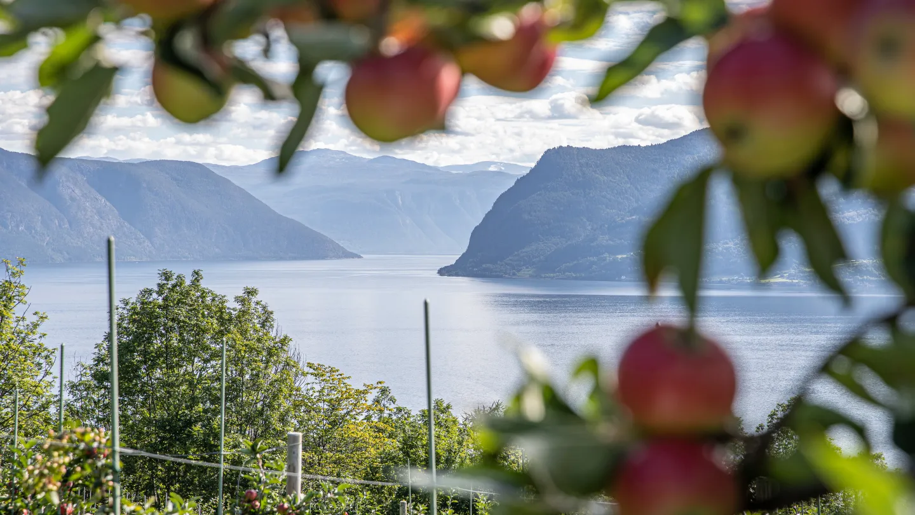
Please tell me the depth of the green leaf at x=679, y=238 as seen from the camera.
approx. 25.2 inches

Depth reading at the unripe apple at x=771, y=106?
approx. 25.2 inches

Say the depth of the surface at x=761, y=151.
approx. 25.2 inches

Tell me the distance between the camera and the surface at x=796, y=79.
approx. 25.2 inches

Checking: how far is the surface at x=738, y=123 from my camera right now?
approx. 25.2 inches

